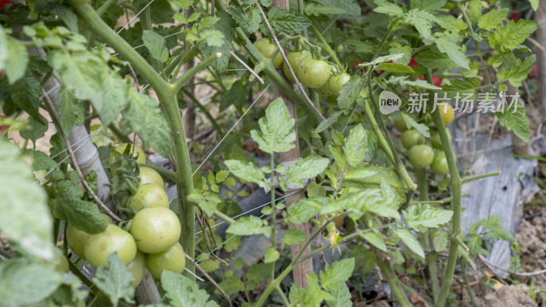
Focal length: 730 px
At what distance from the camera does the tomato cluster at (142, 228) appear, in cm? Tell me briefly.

The tomato cluster at (142, 228) sits about 81.4 centimeters away.

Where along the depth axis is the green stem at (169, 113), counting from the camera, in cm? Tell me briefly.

I'd say 85.4 centimeters.

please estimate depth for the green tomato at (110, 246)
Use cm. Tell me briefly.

78.7 centimeters from the camera.

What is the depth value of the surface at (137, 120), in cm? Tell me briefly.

That's 71.5 centimeters.

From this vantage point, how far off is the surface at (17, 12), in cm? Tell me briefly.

Maybe 76.7 centimeters.

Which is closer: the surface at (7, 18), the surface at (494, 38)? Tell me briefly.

the surface at (7, 18)

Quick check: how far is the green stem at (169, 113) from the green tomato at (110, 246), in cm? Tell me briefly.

Best guess: 16.8 centimeters.

